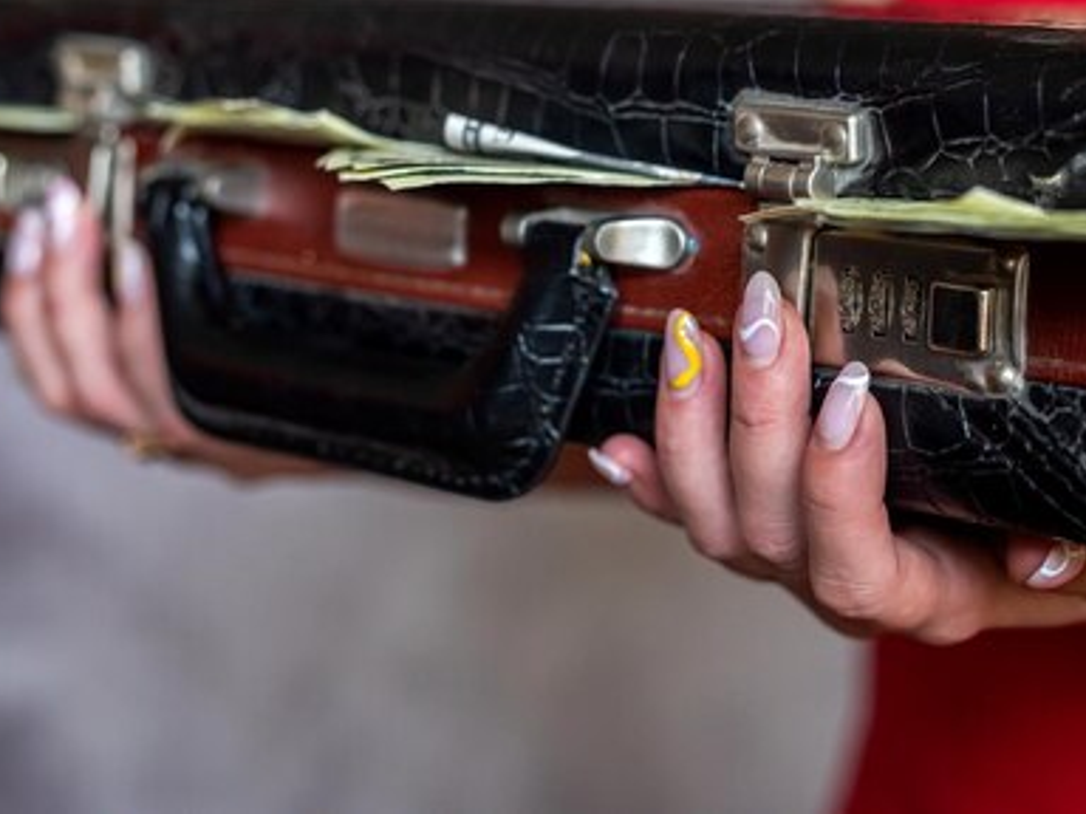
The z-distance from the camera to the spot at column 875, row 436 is 79.4 centimeters.
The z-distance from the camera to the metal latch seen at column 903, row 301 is 79.4 centimeters.
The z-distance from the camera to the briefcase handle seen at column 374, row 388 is 89.8 centimeters.
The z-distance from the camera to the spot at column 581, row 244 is 85.3 centimeters.
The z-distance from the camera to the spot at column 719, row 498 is 83.7 centimeters.
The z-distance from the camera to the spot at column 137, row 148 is 100.8 centimeters.
